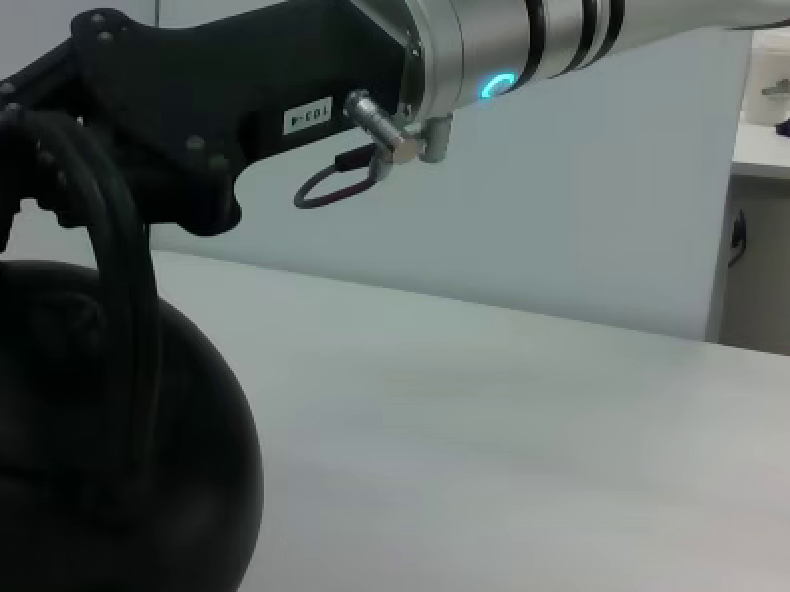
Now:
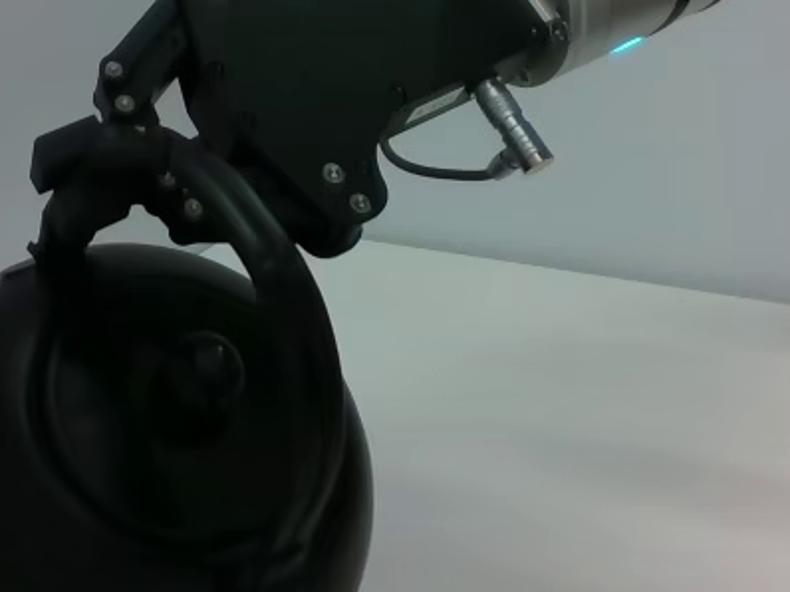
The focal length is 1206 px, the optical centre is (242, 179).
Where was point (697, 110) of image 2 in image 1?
[574, 143]
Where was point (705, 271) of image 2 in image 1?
[580, 300]
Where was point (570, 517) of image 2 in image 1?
[439, 543]
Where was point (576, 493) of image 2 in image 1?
[446, 519]
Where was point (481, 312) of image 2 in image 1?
[363, 340]
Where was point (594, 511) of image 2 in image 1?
[462, 537]
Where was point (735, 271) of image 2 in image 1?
[608, 301]
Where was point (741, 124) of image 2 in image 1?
[615, 157]
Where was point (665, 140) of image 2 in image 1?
[543, 171]
